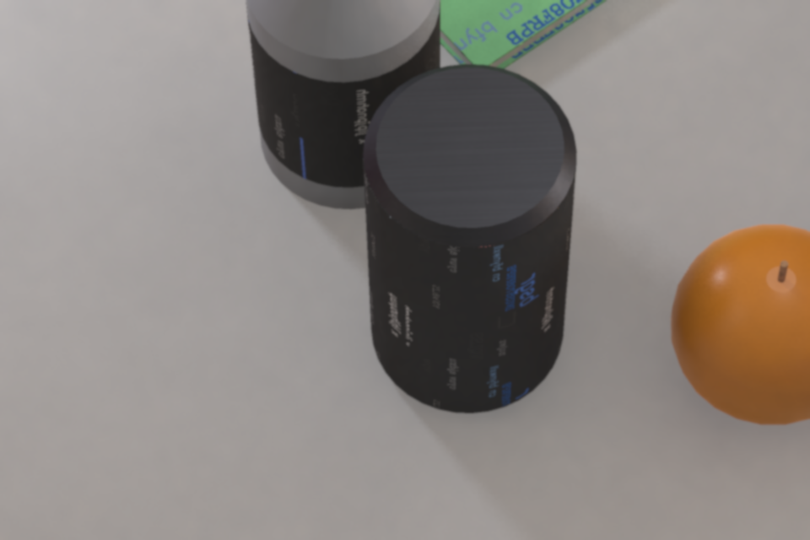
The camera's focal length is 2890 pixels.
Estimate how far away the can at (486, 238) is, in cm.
91.1
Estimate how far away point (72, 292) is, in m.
1.006
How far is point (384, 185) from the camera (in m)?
0.884
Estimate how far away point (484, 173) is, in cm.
88.5
